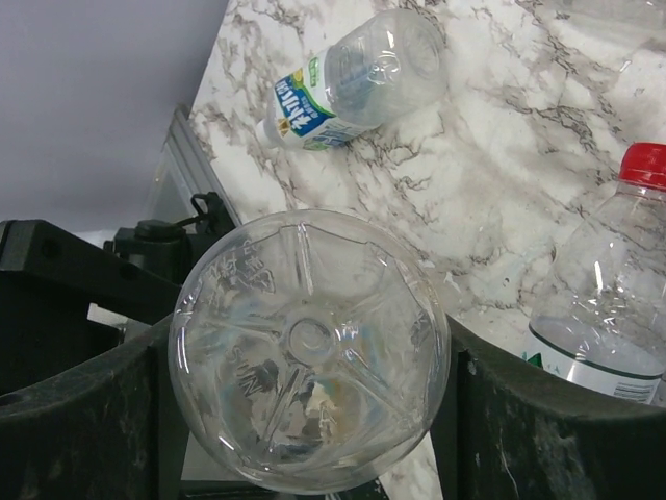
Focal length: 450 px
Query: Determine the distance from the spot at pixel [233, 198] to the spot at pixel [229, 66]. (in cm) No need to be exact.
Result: 17 centimeters
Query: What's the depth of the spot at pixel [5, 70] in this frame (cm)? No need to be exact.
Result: 56 centimeters
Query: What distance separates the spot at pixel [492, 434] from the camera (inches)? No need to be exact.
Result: 3 inches
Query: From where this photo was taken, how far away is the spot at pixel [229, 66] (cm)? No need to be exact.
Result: 59 centimeters
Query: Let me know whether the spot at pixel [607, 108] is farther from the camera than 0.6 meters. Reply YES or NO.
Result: NO
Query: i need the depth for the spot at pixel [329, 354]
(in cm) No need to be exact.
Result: 10 centimeters
